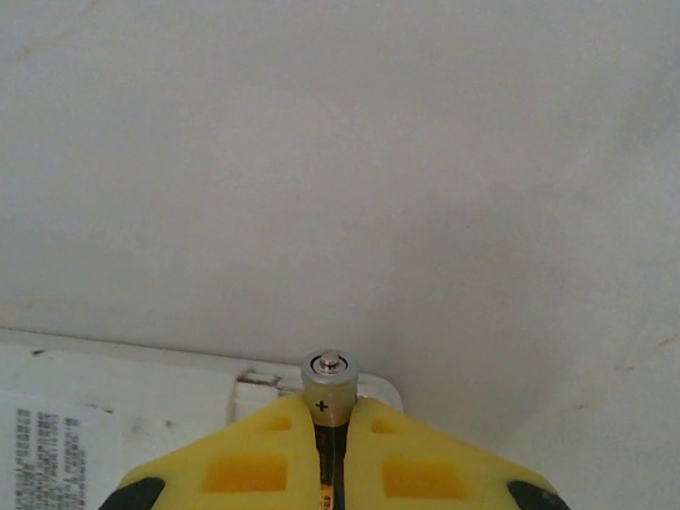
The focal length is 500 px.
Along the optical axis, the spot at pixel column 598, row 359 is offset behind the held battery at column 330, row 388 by 22 mm.
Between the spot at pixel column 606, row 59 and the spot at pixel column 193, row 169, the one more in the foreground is the spot at pixel column 606, row 59.
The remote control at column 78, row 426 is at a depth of 116 mm.
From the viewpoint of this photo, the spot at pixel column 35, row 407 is 119 mm away.
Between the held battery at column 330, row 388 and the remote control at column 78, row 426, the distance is 71 mm.
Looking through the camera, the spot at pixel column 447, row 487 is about 71 mm away.
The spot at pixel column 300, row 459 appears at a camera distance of 69 mm.
